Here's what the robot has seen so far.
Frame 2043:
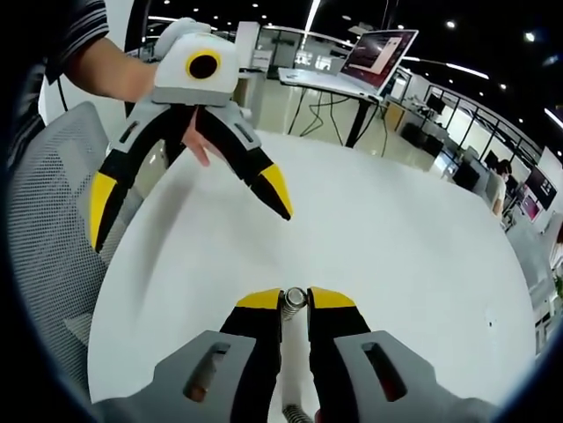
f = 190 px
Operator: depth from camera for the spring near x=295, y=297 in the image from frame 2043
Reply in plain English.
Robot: Looks like 11.6 centimeters.
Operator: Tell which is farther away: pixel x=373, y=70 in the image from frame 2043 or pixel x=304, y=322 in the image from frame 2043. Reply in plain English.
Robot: The more distant is pixel x=373, y=70 in the image from frame 2043.
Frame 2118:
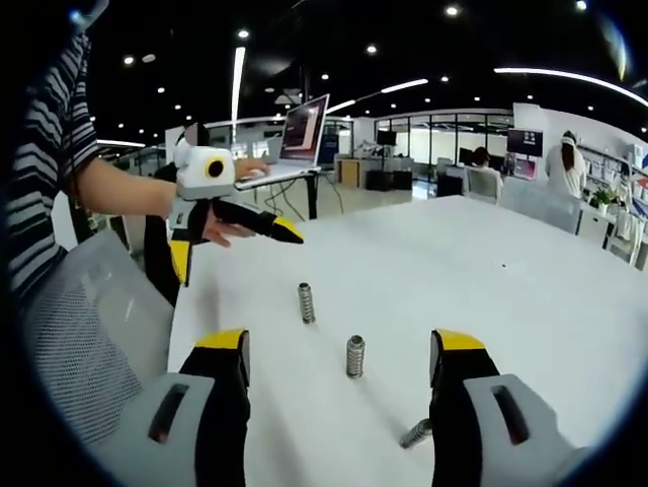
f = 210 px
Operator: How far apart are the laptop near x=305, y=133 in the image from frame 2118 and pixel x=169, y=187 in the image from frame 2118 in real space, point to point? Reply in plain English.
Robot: 55.1 centimeters or so.
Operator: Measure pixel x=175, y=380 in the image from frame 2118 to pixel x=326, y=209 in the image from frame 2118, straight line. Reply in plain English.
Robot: Best guess: 339.4 centimeters.
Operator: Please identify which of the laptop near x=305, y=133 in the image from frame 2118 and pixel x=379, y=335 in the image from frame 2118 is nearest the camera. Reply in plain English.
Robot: I'd say pixel x=379, y=335 in the image from frame 2118.
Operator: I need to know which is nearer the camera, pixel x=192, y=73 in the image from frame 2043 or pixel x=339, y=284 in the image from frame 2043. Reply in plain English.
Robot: Pixel x=192, y=73 in the image from frame 2043 is in front.
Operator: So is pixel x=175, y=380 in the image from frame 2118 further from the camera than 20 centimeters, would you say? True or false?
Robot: False
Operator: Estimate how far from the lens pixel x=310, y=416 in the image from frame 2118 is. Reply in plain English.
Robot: It's 14.3 centimeters away.
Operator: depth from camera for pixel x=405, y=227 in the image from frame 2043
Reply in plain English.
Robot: It's about 26.8 centimeters away.
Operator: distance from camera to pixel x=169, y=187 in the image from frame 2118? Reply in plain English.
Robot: Close to 24.3 centimeters.
